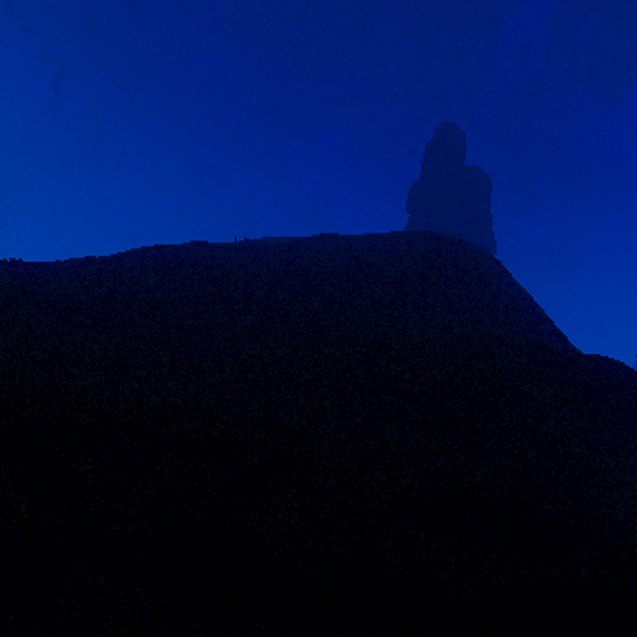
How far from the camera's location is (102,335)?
2766cm

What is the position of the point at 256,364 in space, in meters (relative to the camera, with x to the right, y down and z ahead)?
(-2.39, 1.87, 26.01)

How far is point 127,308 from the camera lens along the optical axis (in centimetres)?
3040

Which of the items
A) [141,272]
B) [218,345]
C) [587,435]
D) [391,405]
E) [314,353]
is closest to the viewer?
[391,405]

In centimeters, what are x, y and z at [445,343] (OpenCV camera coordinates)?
(571, 113, 2705)

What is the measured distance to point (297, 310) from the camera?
31.7 meters

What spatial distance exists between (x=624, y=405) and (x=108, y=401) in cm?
2046

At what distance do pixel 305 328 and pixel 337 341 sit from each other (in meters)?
2.25

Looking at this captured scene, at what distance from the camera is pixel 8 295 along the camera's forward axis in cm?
2820

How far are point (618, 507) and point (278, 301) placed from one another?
19.1 m

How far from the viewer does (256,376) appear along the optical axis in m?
24.8

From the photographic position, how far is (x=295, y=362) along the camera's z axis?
25535mm

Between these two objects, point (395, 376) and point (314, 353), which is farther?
point (314, 353)

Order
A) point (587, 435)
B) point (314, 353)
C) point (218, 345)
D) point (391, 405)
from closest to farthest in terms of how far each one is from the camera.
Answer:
1. point (391, 405)
2. point (587, 435)
3. point (314, 353)
4. point (218, 345)

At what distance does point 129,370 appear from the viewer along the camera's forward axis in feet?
80.8

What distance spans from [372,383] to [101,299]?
14.9 meters

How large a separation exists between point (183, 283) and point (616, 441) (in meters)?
24.1

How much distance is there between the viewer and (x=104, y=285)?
3538cm

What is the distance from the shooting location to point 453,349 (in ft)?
86.1

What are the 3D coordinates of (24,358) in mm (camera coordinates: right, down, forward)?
(-9906, 1339, 23126)

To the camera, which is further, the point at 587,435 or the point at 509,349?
the point at 509,349

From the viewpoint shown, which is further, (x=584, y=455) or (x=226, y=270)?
(x=226, y=270)

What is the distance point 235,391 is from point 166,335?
23.4 feet
